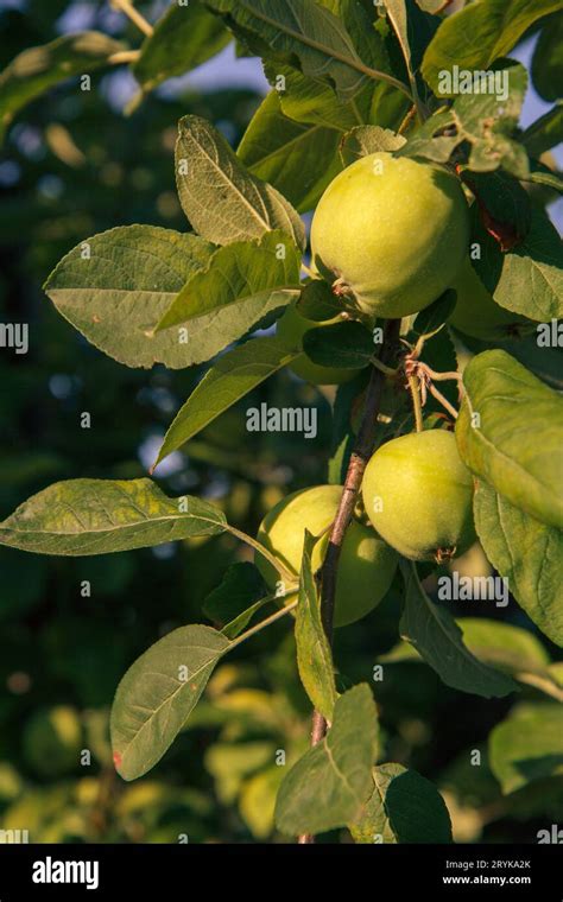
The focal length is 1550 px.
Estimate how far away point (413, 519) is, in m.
0.606
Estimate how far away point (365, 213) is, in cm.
58.3
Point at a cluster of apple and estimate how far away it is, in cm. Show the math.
Pixel: (388, 277)
Edges: (364, 615), (406, 159)
Span in the image = sqrt((406 - 364)^2 + (615 - 159)^2) = 458 px
Physical span ≈ 17.8 cm
Distance from the camera = focal length * physical span / span in the image = 1550 * 17.8 / 458 = 60.2 cm
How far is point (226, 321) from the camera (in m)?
0.596
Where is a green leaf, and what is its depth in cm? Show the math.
Pixel: (312, 639)
Edges: (305, 529), (327, 719)
Span in the image = sqrt((327 - 305)^2 + (719 - 529)^2) = 191 px
Physical span ≈ 7.2 cm
Distance from the camera = focal length * physical span / span in the image = 1550 * 7.2 / 191 = 58.4 cm
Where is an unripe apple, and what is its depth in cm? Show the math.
Pixel: (391, 233)
Edges: (360, 307), (421, 163)
Span in the image = sqrt((421 - 360)^2 + (307 - 163)^2) = 156 px
Physical span ≈ 6.0 cm
Distance from the camera = focal length * physical span / span in the image = 1550 * 6.0 / 156 = 59.6 cm
